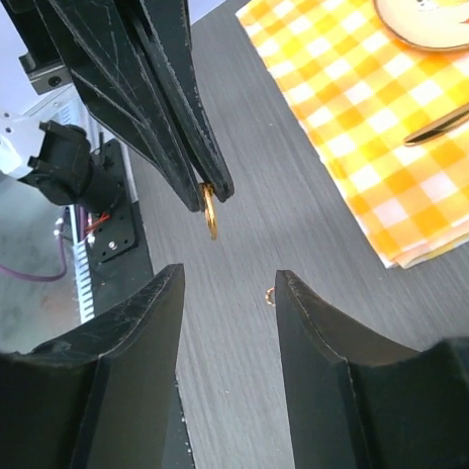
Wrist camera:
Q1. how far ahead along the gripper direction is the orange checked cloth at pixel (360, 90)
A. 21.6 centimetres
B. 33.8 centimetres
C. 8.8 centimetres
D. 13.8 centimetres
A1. B. 33.8 centimetres

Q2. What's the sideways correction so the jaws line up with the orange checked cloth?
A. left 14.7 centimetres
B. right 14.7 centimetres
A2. B. right 14.7 centimetres

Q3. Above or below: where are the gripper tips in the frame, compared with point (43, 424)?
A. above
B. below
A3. A. above

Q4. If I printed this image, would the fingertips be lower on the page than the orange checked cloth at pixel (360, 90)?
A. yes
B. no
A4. A. yes

